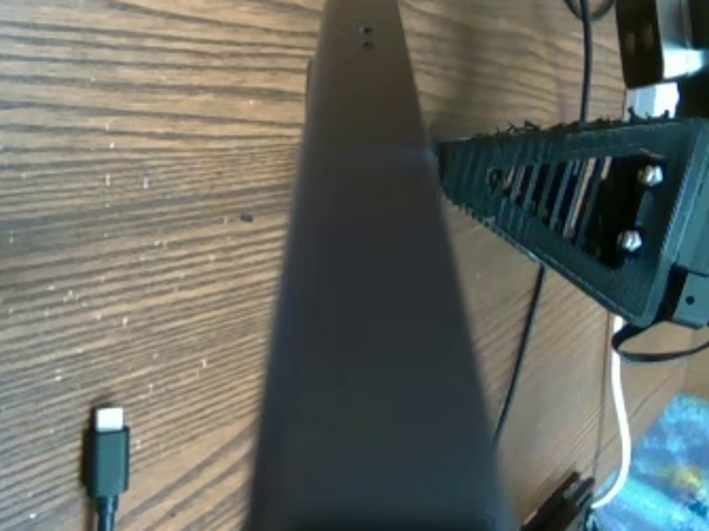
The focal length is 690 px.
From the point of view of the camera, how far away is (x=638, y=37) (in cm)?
27.7

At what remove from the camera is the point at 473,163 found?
223 mm

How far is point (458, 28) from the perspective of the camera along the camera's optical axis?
0.324 metres

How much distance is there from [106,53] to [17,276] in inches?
2.57

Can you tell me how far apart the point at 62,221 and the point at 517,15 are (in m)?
0.275

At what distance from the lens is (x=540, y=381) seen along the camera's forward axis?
1.669 feet

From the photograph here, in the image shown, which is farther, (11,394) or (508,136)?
(508,136)

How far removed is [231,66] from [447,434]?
7.84 inches

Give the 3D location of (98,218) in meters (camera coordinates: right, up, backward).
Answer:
(-0.074, 0.014, -0.200)

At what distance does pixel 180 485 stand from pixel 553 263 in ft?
0.497

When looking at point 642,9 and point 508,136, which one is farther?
point 642,9

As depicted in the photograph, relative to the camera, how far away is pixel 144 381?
8.93 inches

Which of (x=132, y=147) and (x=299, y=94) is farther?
(x=299, y=94)

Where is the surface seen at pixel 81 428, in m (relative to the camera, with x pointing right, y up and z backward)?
(-0.082, -0.049, -0.212)

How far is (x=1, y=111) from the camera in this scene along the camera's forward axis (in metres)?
0.172

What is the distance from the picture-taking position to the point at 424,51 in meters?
0.308

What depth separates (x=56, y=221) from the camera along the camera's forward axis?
190 millimetres

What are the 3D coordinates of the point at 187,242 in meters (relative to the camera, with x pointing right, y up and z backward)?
(-0.055, 0.008, -0.227)

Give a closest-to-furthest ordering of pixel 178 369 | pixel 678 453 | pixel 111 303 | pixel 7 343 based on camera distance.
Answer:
pixel 7 343, pixel 111 303, pixel 178 369, pixel 678 453

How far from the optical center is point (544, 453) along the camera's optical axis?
0.551 meters

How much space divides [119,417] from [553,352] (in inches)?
14.70

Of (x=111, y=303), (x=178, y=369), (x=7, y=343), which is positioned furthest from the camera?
(x=178, y=369)

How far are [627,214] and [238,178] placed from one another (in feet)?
0.428
